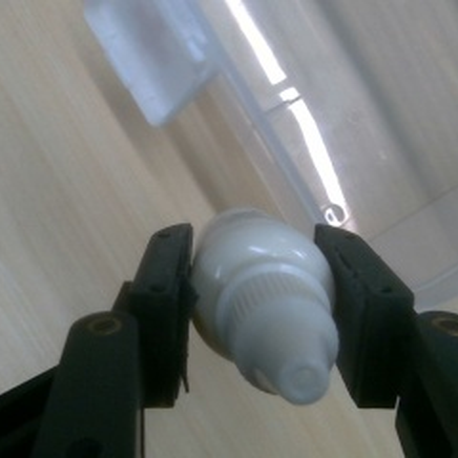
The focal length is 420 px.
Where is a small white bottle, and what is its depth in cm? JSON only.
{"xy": [264, 294], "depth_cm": 7.3}
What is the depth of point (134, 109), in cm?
25.4
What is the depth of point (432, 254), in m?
0.268
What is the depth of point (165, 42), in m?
0.176
